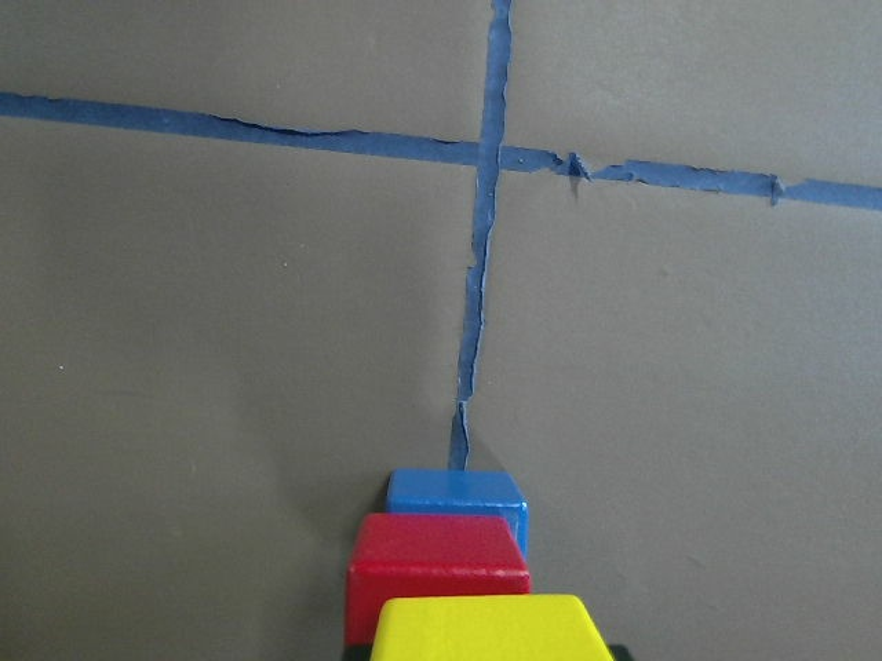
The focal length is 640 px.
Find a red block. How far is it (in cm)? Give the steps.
Pixel: (408, 554)
Endpoints: (348, 586), (511, 533)
Apparent span = sqrt((511 - 348)^2 + (586 - 533)^2) = 171 px
Real span: about 5.3 cm
Depth = focal length * real span / apparent span = 640 * 5.3 / 171 = 19.8 cm
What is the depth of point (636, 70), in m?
0.270
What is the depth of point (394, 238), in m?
0.267
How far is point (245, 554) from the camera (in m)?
0.266
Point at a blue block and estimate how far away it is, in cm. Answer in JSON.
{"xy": [418, 489], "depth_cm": 23.5}
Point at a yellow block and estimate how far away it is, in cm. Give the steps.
Pixel: (500, 627)
Endpoints: (378, 627), (596, 627)
Apparent span = 596 - 378 = 218 px
Real span: about 4.9 cm
Depth = focal length * real span / apparent span = 640 * 4.9 / 218 = 14.4 cm
